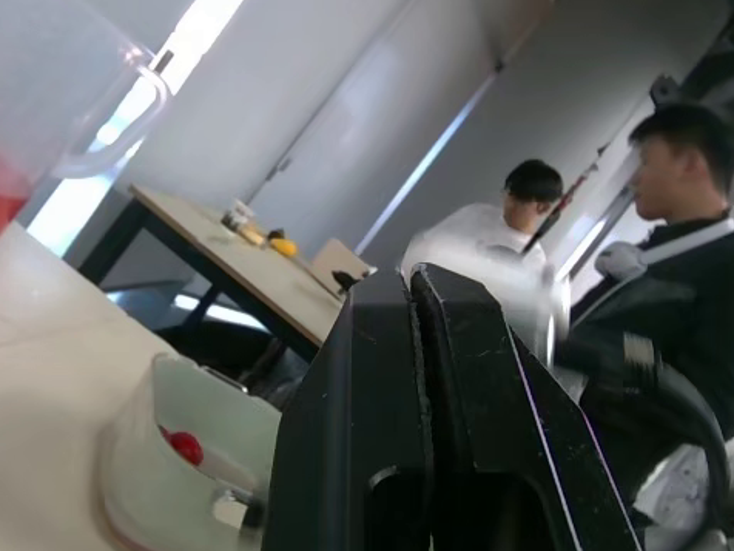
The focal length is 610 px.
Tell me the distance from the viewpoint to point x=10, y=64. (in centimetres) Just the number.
42.8
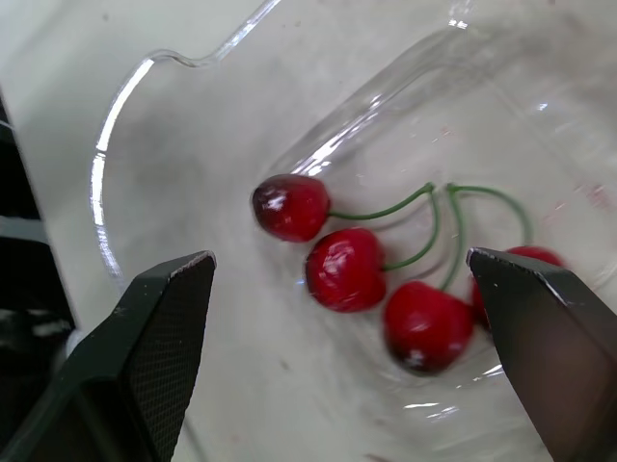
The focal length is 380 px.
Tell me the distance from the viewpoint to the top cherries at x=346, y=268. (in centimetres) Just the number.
13.9
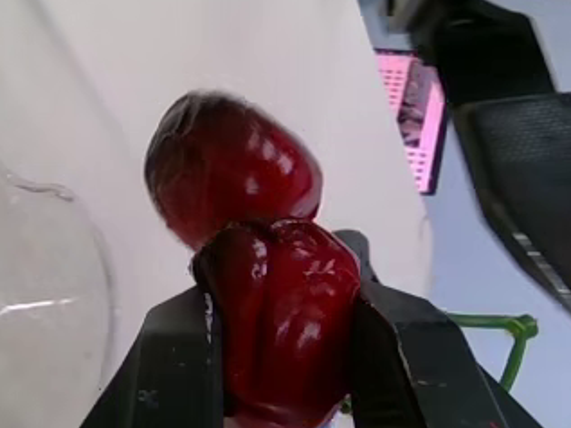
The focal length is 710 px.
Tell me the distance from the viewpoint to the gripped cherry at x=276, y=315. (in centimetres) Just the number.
8.7
